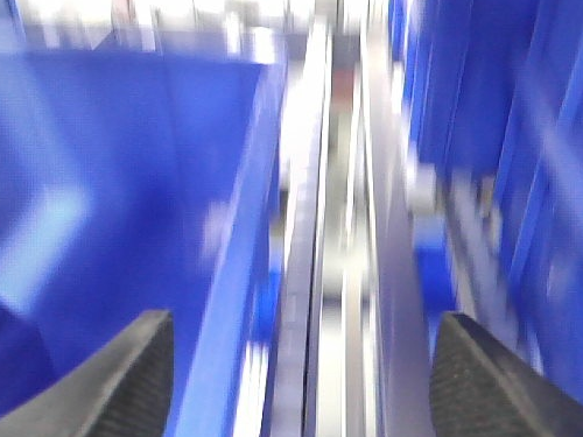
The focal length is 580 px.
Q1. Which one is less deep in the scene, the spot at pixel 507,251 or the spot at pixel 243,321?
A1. It looks like the spot at pixel 243,321 is nearer.

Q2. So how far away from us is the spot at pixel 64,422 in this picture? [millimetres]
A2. 79 mm from the camera.

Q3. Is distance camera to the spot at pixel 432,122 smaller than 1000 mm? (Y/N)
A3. Y

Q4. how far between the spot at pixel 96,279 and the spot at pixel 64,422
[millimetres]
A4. Around 459 mm.

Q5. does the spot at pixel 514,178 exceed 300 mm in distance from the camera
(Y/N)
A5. Y

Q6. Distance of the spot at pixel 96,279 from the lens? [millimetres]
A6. Approximately 515 mm.

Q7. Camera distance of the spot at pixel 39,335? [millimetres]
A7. 396 mm or so.

